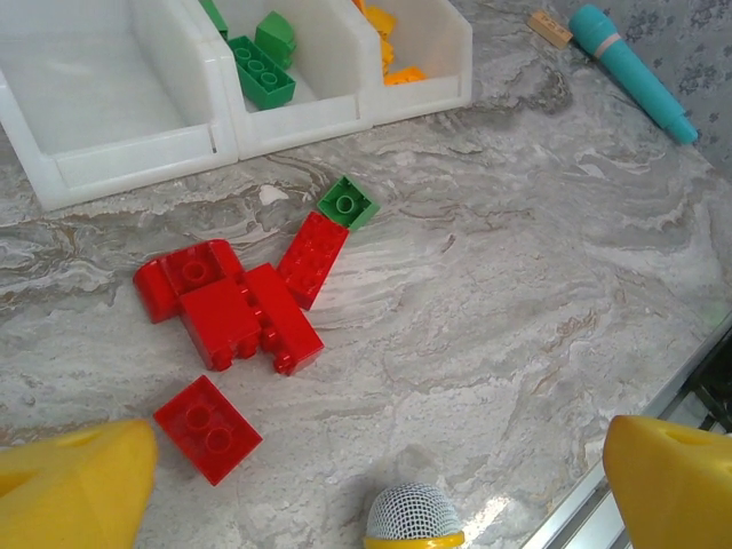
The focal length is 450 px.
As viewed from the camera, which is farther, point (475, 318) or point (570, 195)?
point (570, 195)

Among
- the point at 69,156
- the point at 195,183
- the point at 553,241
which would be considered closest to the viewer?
the point at 69,156

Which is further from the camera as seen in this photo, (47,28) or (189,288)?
(47,28)

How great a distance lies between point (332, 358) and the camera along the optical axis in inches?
11.59

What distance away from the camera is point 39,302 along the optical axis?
0.828 ft

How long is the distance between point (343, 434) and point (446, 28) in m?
0.367

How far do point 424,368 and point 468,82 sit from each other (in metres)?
0.279

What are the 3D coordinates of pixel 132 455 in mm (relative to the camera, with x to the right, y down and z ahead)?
(-46, 35, 86)

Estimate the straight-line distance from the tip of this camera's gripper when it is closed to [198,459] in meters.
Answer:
0.168

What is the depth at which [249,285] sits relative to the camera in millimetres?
266

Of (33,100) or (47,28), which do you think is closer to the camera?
(33,100)

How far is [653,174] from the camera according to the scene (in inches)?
21.21

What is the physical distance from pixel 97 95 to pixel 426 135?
0.276 meters

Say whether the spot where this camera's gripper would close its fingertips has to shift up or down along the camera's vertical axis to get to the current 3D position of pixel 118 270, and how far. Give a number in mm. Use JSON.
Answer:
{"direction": "up", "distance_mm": 38}

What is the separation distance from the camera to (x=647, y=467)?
0.261ft

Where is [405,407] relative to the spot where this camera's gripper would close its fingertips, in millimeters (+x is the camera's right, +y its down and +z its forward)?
(21, 52, 202)

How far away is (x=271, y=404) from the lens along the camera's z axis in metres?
0.268

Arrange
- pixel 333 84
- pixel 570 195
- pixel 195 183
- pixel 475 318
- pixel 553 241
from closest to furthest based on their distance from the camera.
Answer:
pixel 195 183, pixel 475 318, pixel 333 84, pixel 553 241, pixel 570 195

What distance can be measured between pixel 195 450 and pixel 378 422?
110 millimetres

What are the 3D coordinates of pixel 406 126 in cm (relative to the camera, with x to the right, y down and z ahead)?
(3.4, -14.3, 43.0)

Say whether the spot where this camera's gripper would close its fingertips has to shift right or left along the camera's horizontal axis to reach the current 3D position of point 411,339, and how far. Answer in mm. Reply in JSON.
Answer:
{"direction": "right", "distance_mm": 27}

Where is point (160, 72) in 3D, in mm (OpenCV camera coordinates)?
(-163, -157, 344)

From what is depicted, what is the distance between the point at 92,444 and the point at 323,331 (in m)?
0.225

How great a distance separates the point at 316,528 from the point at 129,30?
0.397m

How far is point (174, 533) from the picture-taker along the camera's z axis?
223mm

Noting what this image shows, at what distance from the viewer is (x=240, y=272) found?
0.923 ft

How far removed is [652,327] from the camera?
409mm
